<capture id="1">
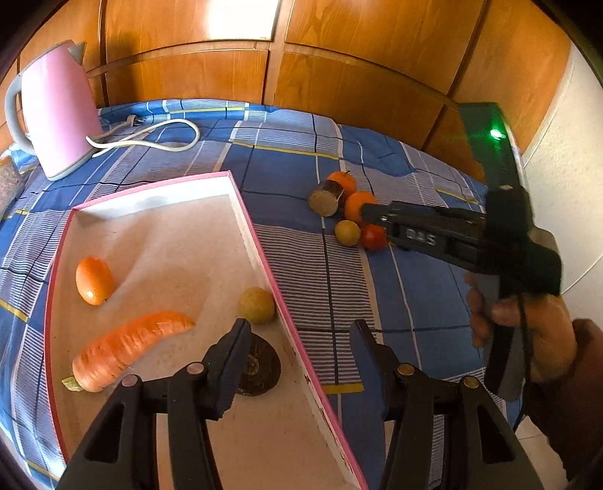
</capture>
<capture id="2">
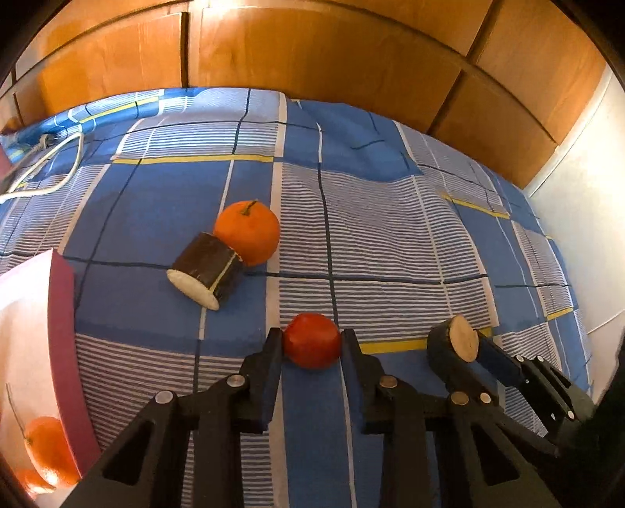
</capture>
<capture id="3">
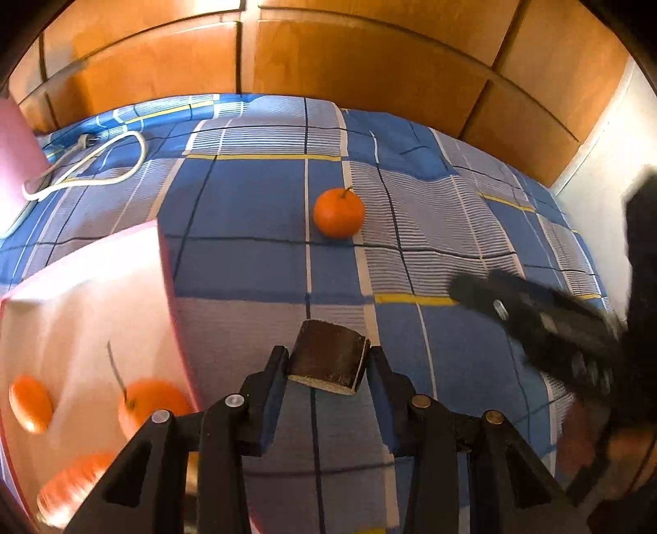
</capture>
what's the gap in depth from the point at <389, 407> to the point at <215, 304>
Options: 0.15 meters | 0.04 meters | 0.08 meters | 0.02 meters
0.08 meters
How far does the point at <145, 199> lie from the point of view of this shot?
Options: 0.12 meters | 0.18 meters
0.18 meters
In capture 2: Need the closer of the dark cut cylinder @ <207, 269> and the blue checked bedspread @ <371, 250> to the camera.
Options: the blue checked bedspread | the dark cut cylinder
the dark cut cylinder
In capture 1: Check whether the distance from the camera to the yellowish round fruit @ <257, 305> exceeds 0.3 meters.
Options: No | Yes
No
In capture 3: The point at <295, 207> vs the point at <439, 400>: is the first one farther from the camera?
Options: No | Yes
Yes
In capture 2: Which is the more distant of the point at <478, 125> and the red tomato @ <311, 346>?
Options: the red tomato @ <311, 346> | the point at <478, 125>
the point at <478, 125>
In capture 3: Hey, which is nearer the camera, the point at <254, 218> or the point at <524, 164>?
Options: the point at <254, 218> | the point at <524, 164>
the point at <254, 218>
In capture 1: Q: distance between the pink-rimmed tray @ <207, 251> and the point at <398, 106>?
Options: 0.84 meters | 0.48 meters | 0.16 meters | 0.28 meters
0.48 meters
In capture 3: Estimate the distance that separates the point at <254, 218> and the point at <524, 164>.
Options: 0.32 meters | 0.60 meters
0.60 meters
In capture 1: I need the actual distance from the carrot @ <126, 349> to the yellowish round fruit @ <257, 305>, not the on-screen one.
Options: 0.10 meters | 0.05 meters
0.10 meters
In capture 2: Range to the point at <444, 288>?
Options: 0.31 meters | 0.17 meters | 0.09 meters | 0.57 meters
0.17 meters
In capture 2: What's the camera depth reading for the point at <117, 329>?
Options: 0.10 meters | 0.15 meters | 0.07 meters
0.10 meters
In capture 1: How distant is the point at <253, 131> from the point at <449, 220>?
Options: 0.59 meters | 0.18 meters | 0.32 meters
0.32 meters
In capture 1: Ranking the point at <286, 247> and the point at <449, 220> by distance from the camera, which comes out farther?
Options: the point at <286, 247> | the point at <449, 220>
the point at <286, 247>
